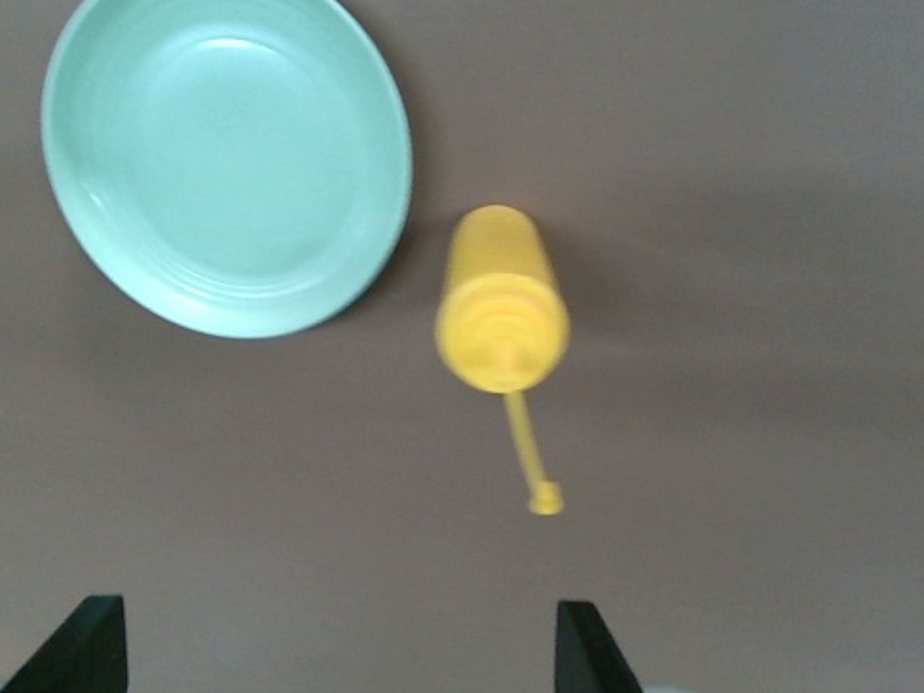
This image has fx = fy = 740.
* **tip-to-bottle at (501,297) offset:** 50 millimeters to the right, 66 millimeters up, 112 millimeters forward
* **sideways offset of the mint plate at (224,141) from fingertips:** 81 millimeters to the left
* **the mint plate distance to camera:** 401 millimeters
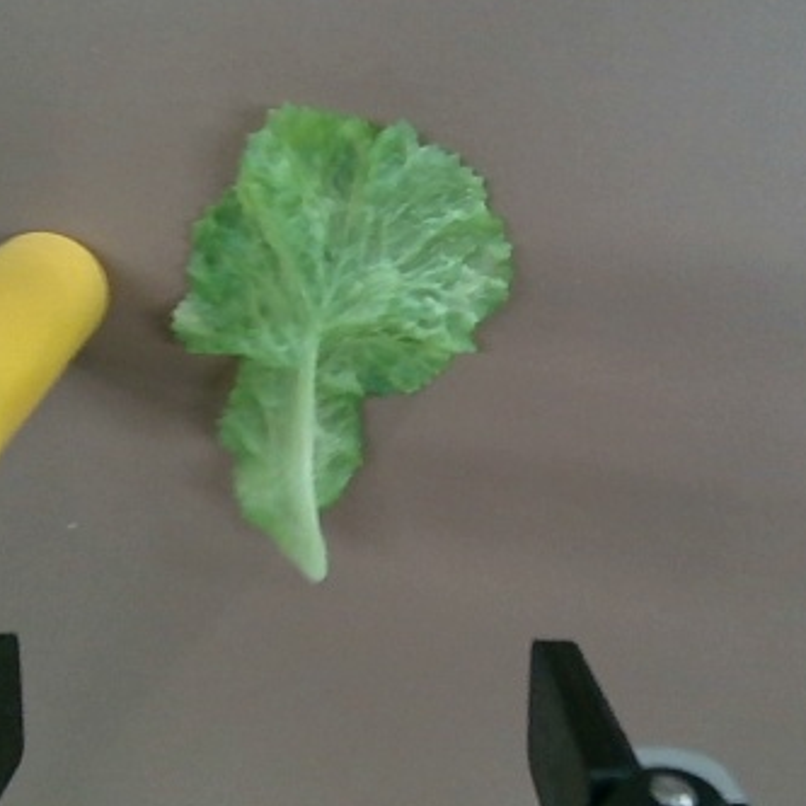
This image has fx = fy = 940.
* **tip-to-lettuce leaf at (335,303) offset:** 9 millimeters to the right, 47 millimeters up, 188 millimeters forward
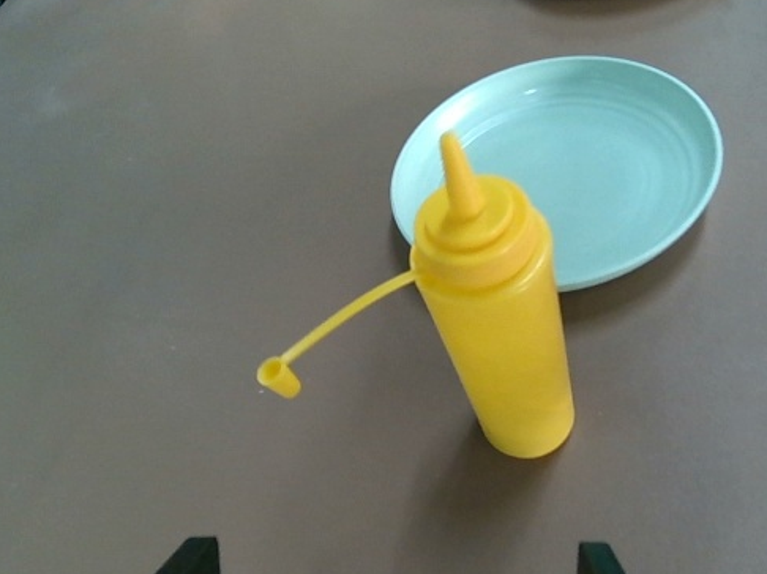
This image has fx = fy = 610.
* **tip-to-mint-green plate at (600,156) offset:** 113 millimeters to the right, 145 millimeters up, 243 millimeters forward
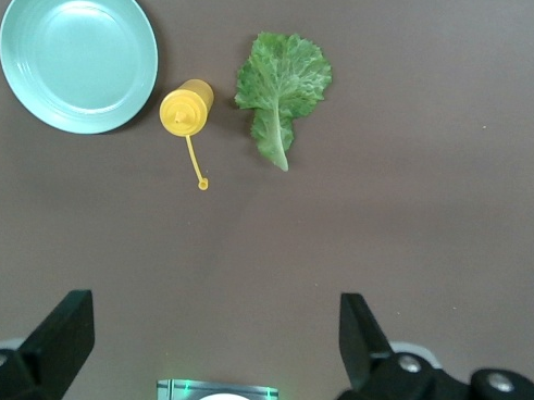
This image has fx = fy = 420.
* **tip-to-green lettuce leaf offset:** 56 millimeters to the right, 92 millimeters up, 384 millimeters forward
